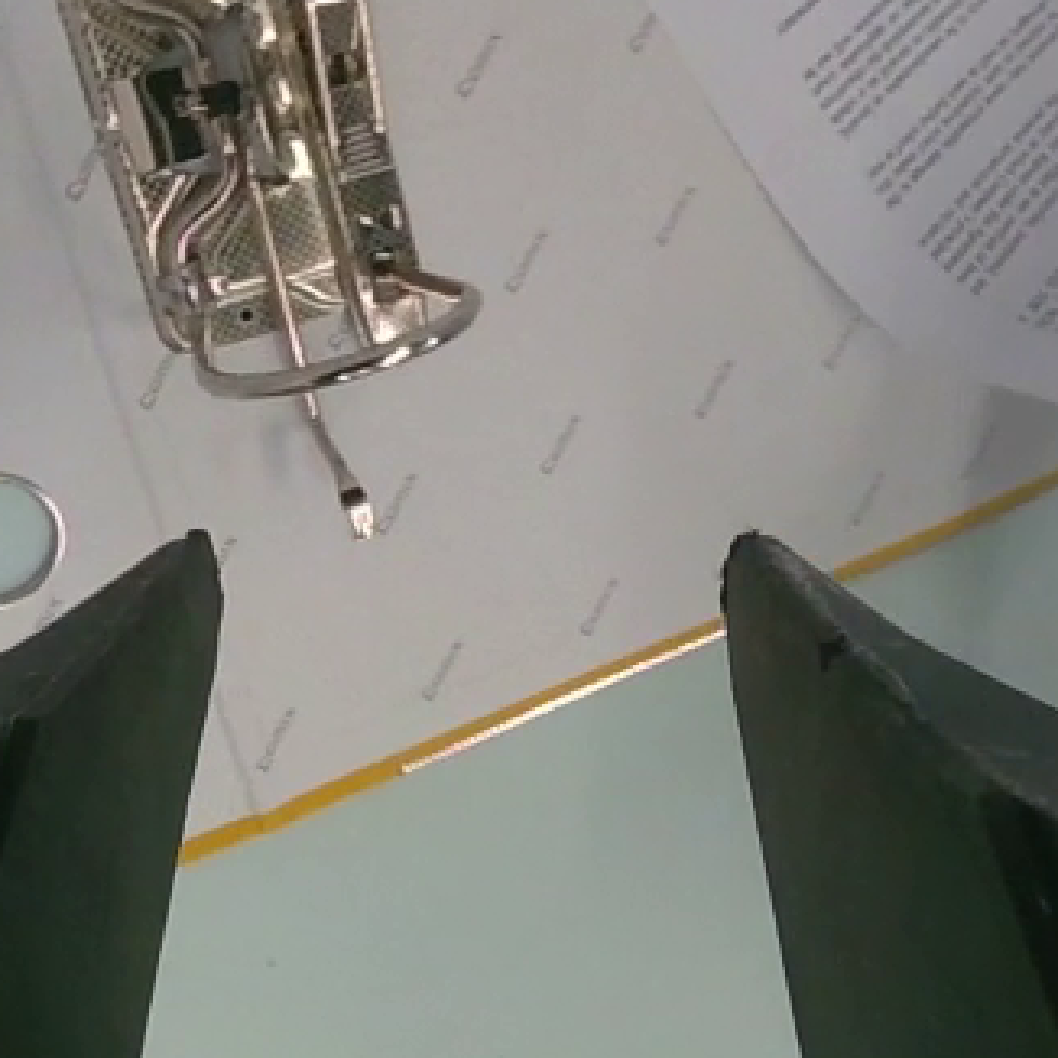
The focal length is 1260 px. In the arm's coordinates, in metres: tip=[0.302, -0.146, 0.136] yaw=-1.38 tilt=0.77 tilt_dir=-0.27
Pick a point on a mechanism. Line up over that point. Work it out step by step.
Mechanism: at (222, 40)
Where the gripper would land: (239, 413)
Error right in the image ~ 0.000 m
Error up in the image ~ 0.072 m
Image right, in the arm's axes = (cos(yaw), sin(yaw)) = (cos(-1.38), sin(-1.38)) = (0.190, -0.982)
Image up, in the arm's axes = (-sin(yaw), cos(yaw)) = (0.982, 0.190)
Move = error right * image right + error up * image up = 0.000 * (0.190, -0.982) + 0.072 * (0.982, 0.190) = (0.071, 0.014) m
Target = tip + move = (0.302, -0.146) + (0.071, 0.014) = (0.373, -0.132) m
Distance to move = sqrt(0.071**2 + 0.014**2) = 0.072 m
Lined up to begin with (within 0.02 m)? 0.072 >= 0.02, so no
